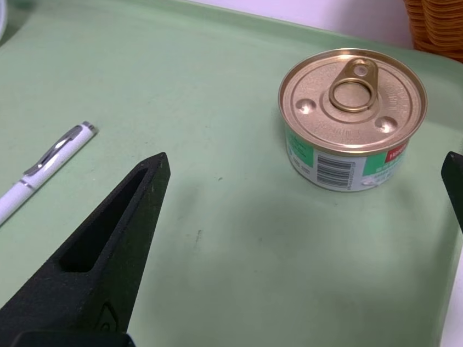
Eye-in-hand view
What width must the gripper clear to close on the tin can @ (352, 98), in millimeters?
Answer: 62 millimeters.
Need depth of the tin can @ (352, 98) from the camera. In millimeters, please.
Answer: 165 millimeters.
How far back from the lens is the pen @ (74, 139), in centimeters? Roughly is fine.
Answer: 21 centimeters.
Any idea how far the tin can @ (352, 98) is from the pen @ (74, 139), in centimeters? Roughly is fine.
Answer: 16 centimeters.
